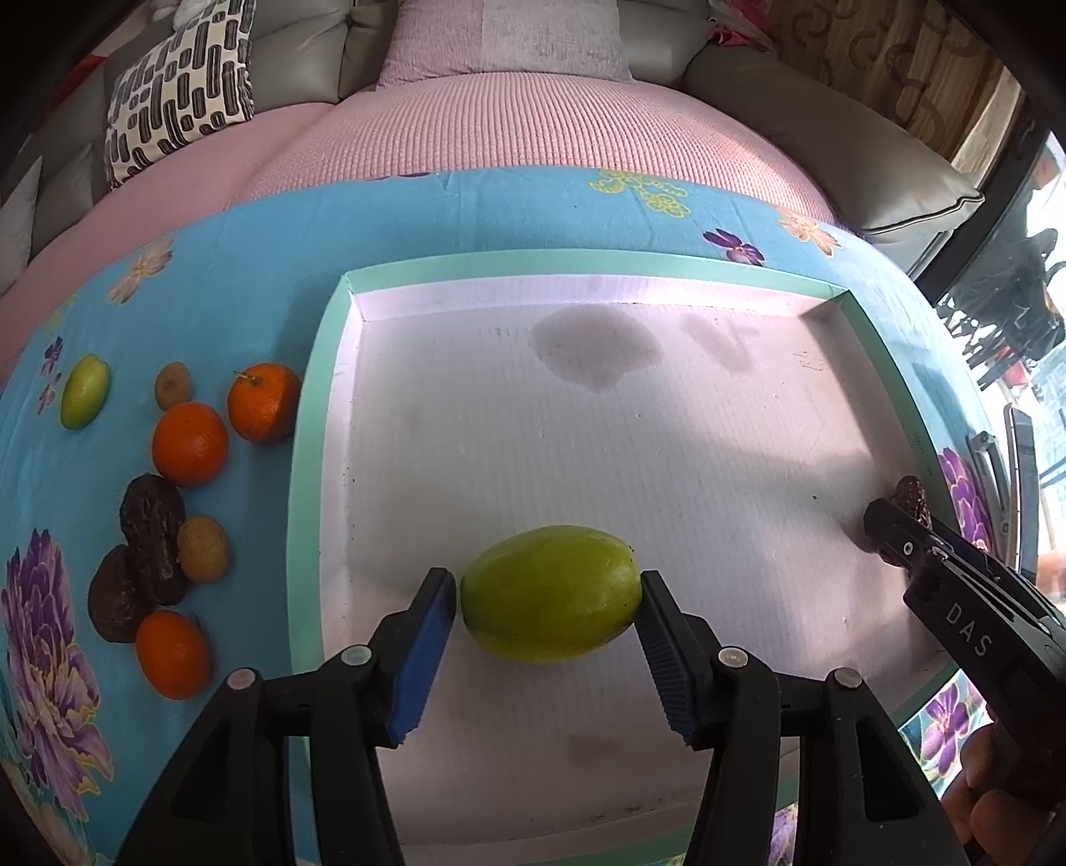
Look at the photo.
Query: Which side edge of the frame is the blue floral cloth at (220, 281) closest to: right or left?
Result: left
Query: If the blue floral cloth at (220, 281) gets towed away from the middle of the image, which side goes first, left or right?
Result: left
